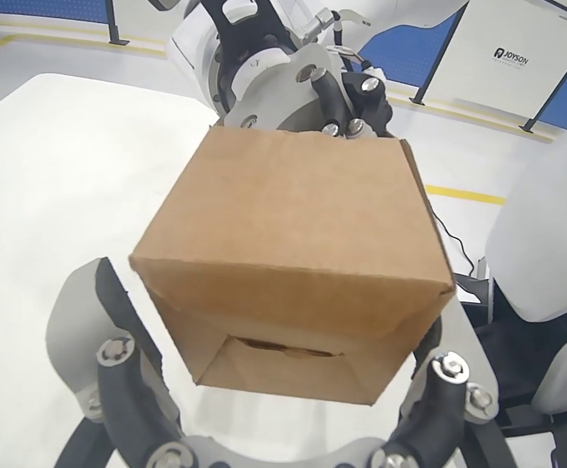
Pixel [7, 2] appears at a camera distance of 241.2 cm.
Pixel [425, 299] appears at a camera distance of 7.8 cm.
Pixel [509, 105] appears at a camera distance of 330.9 cm.
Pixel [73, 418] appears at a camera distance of 20.0 cm.
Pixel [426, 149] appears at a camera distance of 235.3 cm.
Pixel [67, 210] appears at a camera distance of 34.9 cm.
